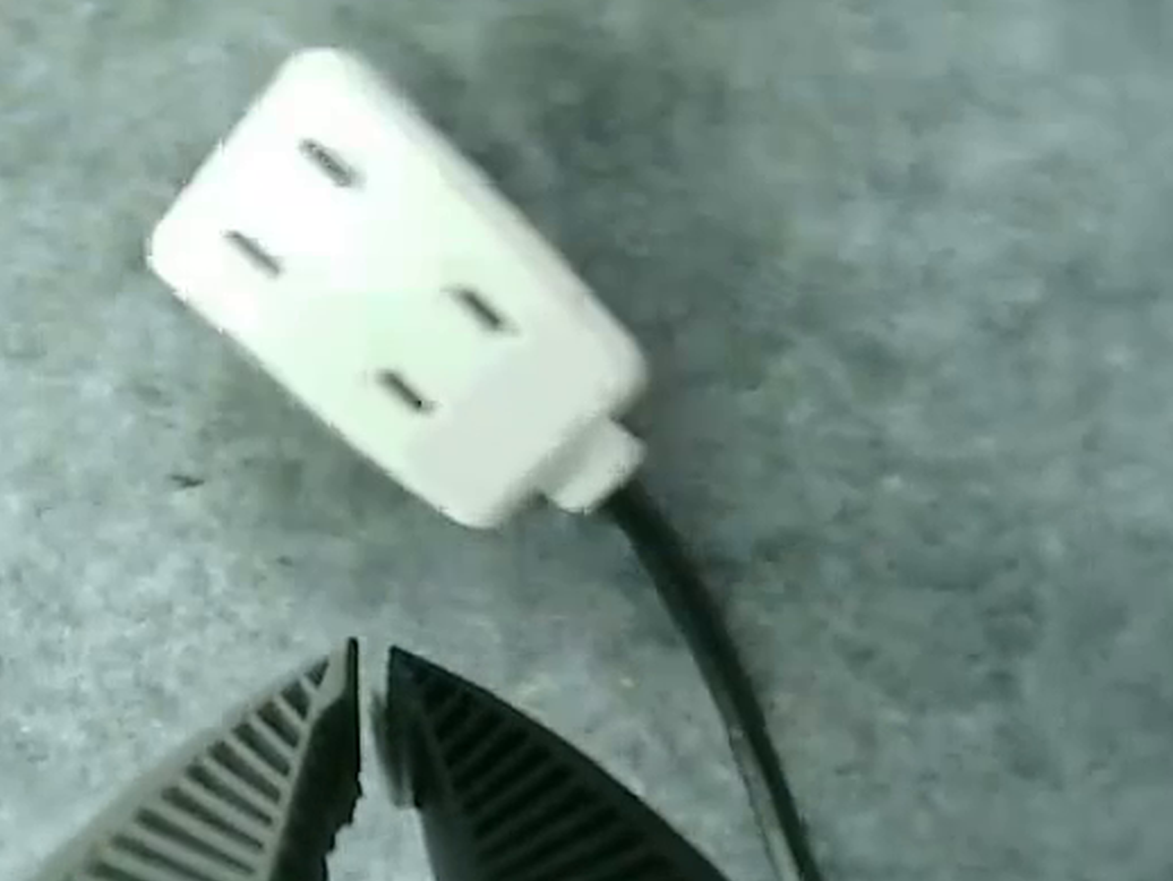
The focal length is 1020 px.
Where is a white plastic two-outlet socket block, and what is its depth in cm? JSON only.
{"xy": [336, 238], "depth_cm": 10.7}
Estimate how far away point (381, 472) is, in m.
0.13
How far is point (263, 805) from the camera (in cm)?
9.6
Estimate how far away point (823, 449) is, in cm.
12.7
